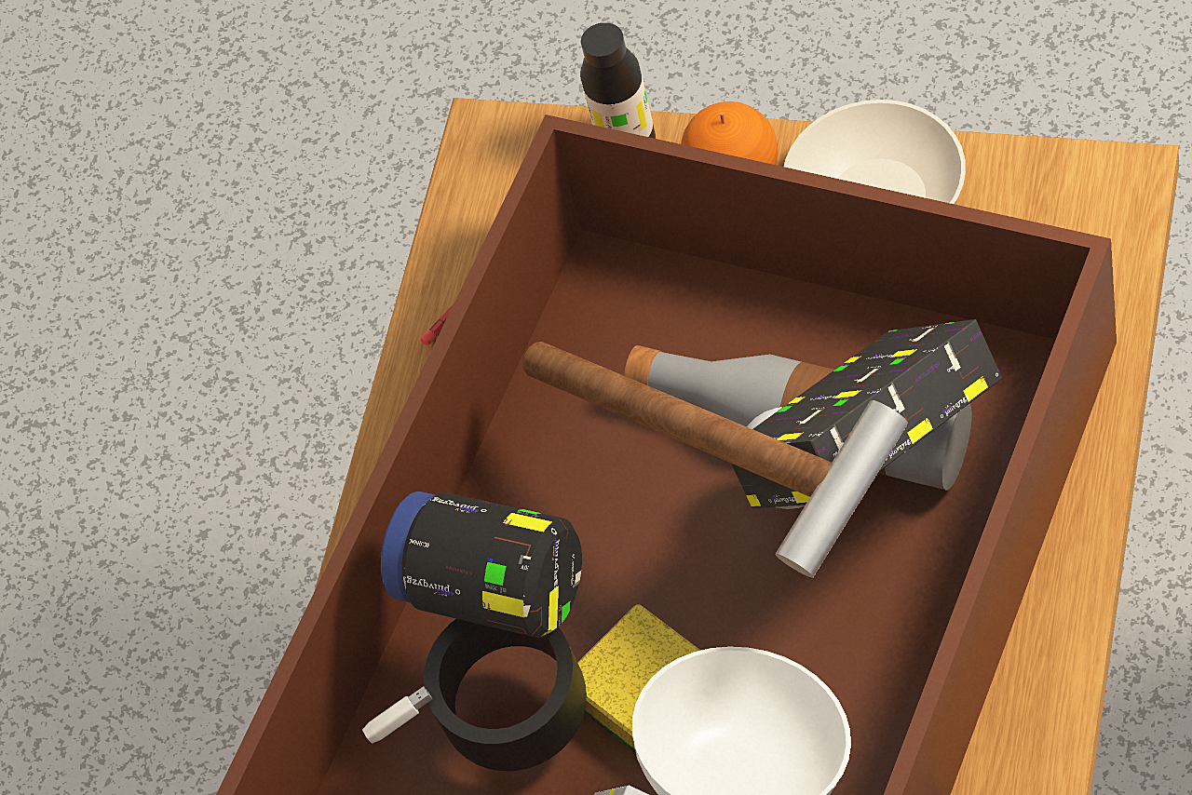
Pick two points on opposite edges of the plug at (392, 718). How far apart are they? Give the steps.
Real size ~ 4.8 cm
Edges: (366, 737), (428, 693)
Size in pixels = sqrt((428 - 366)**2 + (737 - 693)**2) = 76 px
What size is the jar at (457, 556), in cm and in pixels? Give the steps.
Real size ~ 12.5 cm
Edges: (383, 539), (578, 584)
Size in pixels = sqrt((578 - 383)**2 + (584 - 539)**2) = 200 px
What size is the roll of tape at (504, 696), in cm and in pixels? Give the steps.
Real size ~ 10.0 cm
Edges: (427, 691), (585, 703)
Size in pixels = sqrt((585 - 427)**2 + (703 - 691)**2) = 158 px
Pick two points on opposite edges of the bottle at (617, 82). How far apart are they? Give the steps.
Real size ~ 4.2 cm
Edges: (584, 91), (641, 77)
Size in pixels = sqrt((641 - 584)**2 + (91 - 77)**2) = 59 px
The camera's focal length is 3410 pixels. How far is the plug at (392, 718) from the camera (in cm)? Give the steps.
Depth = focal length * real size / size in pixels = 3410 * 4.8 / 76 = 215.4 cm
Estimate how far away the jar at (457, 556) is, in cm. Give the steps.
Depth = focal length * real size / size in pixels = 3410 * 12.5 / 200 = 213.1 cm
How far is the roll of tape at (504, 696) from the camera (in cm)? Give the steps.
Depth = focal length * real size / size in pixels = 3410 * 10.0 / 158 = 215.8 cm
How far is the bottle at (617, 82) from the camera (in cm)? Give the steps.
Depth = focal length * real size / size in pixels = 3410 * 4.2 / 59 = 242.7 cm
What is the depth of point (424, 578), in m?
2.12
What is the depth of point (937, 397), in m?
2.13
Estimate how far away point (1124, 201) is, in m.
2.36
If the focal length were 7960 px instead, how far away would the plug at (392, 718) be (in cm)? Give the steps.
Depth = focal length * real size / size in pixels = 7960 * 4.8 / 76 = 502.7 cm
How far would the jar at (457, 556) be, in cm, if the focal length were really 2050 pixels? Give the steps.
Depth = focal length * real size / size in pixels = 2050 * 12.5 / 200 = 128.1 cm
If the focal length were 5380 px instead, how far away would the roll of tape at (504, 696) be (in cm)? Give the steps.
Depth = focal length * real size / size in pixels = 5380 * 10.0 / 158 = 340.5 cm
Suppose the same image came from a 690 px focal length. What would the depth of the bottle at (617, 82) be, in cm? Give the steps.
Depth = focal length * real size / size in pixels = 690 * 4.2 / 59 = 49.1 cm
